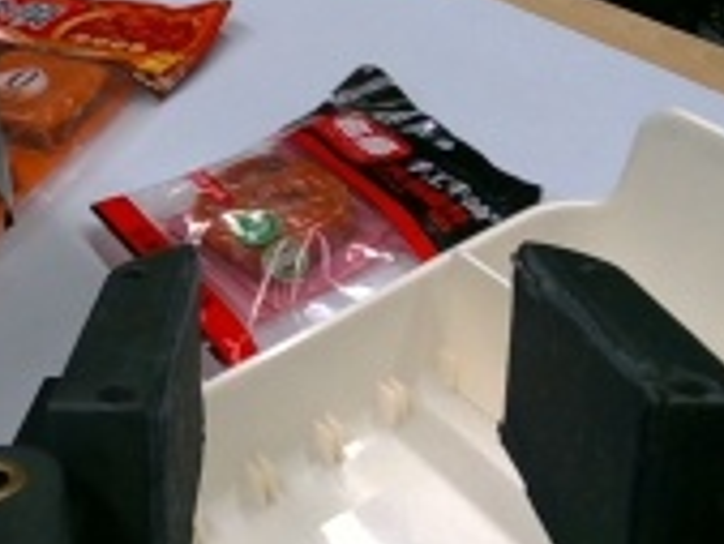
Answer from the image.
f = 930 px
### Give me the depth of pixel (x=302, y=246).
a) 0.175 m
b) 0.679 m
c) 1.340 m
d) 0.344 m
d) 0.344 m

### Is pixel (x=332, y=199) or is pixel (x=383, y=460) the farther one from the camera?
a) pixel (x=383, y=460)
b) pixel (x=332, y=199)
b) pixel (x=332, y=199)

### How far off is pixel (x=571, y=229) from whoever took this picture?
a) 0.309 m
b) 0.622 m
a) 0.309 m

